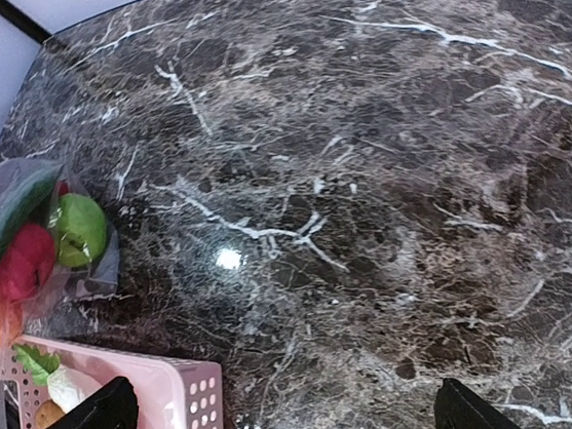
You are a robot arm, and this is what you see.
Input: How much greater is the camera distance to the surface at (x=46, y=2) than to the surface at (x=568, y=173)?
Output: 12.1 inches
Input: How far does the camera sit from the surface at (x=38, y=199)?
Output: 11.2 inches
Input: Looking at this photo, what's the depth of the surface at (x=520, y=377)?
Output: 8.2 inches
Input: How far away from the viewer does the surface at (x=306, y=396) sit?
Output: 10.2 inches
